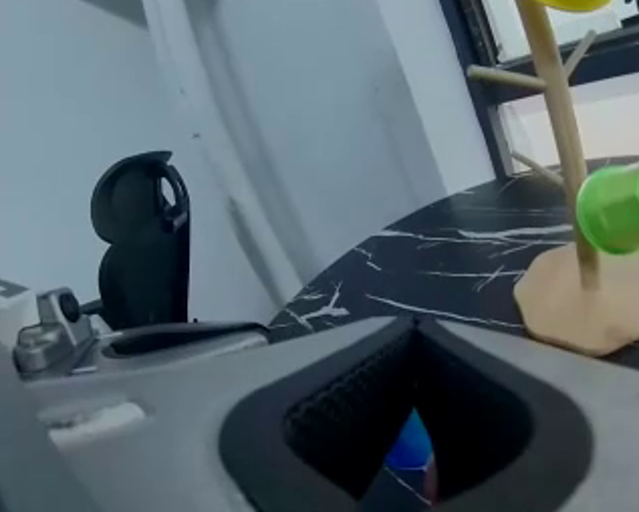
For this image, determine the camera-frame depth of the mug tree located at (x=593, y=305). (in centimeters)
Close to 21.1 centimeters.

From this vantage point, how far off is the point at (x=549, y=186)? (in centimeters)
Depth: 42.0 centimeters.

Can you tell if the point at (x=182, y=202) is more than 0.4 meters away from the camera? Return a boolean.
True

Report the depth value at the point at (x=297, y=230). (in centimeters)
Around 131.6 centimeters.

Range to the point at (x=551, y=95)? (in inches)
Estimated at 6.1 inches.

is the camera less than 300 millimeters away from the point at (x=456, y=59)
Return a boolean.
False

